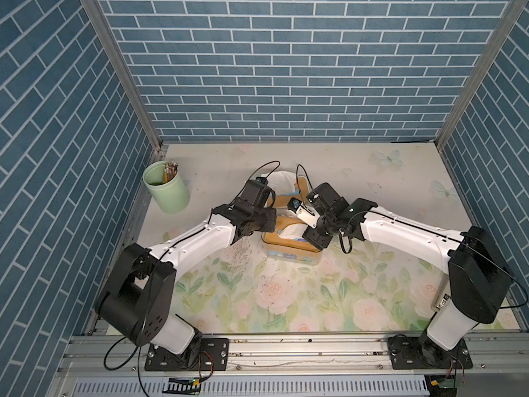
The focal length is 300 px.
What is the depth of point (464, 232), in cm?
49.6
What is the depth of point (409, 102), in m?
1.123
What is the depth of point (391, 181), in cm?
112.0
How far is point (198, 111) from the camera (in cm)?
114.4
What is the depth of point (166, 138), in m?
1.256
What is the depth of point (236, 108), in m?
1.136
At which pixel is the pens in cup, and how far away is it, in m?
(169, 170), 0.906 m
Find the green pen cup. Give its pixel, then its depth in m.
(172, 196), 0.926 m
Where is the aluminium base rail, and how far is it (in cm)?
(364, 353), 76.8 cm
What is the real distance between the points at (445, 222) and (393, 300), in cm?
34.5
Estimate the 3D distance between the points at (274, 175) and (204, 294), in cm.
40.2
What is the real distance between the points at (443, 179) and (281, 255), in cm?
69.4
